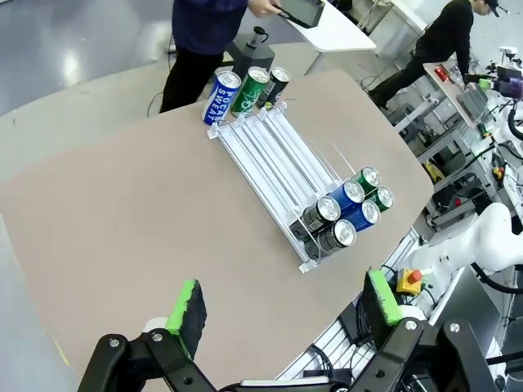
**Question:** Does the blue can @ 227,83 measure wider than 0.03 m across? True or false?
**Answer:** True.

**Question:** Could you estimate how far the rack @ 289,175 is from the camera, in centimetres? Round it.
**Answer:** Approximately 70 cm.

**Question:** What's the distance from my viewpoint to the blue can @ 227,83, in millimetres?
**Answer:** Approximately 577 mm.

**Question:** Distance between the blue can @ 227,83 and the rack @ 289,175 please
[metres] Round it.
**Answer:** Approximately 0.26 m.

